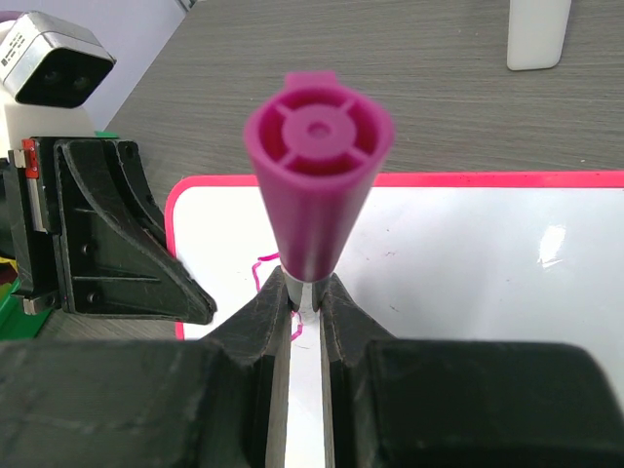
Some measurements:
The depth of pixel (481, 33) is 41.5 centimetres.
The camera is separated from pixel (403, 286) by 17.2 centimetres.
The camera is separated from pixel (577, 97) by 34.1 centimetres.
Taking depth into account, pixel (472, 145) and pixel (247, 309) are 32.7 centimetres apart.
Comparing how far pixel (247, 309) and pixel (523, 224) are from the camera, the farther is pixel (523, 224).
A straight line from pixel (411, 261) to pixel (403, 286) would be 1.2 centimetres long.
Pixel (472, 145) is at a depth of 36.0 centimetres.
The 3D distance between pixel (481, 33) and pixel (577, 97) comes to 13.3 centimetres.
